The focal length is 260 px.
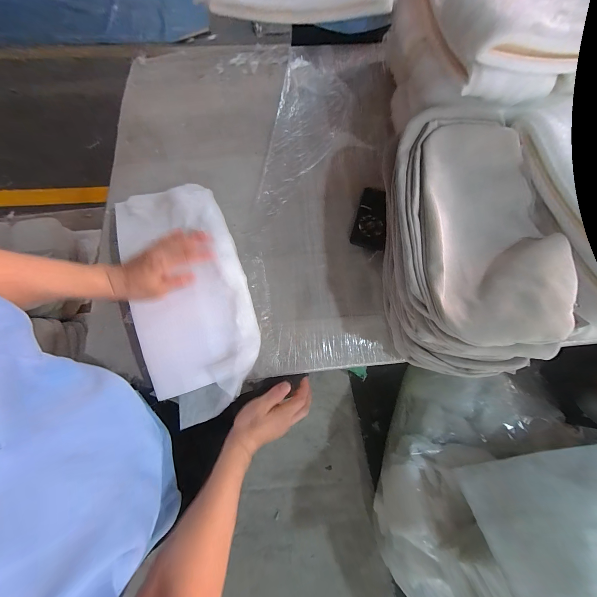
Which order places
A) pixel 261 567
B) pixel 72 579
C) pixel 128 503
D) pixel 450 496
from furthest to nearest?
pixel 261 567
pixel 450 496
pixel 128 503
pixel 72 579

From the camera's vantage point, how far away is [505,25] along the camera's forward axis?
0.42m

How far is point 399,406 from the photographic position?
1043 millimetres

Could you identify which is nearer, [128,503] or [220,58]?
[128,503]

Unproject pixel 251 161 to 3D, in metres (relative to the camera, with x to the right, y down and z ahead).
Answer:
(-0.124, -0.361, 0.684)

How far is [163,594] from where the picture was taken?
288 millimetres

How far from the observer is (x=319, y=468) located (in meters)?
1.14

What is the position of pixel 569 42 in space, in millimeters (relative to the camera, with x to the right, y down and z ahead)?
(471, -445, 452)

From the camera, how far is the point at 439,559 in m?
0.72

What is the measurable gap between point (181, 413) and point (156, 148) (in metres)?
0.67

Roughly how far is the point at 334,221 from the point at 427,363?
1.237ft

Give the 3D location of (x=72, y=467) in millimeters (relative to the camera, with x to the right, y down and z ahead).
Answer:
(-188, 141, 217)

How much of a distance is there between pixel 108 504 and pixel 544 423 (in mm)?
1060

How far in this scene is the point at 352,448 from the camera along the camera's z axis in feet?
3.78

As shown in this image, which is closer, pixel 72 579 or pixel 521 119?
pixel 72 579

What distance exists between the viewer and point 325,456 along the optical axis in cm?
115.4

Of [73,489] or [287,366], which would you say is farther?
[287,366]

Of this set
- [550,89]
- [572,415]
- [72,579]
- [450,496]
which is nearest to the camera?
[72,579]

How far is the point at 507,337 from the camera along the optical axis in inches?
15.12

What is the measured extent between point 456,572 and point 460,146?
102.2 cm

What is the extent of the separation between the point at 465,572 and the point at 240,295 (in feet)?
2.87

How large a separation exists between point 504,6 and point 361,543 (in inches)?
63.38

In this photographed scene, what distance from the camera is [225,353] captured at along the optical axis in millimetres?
489
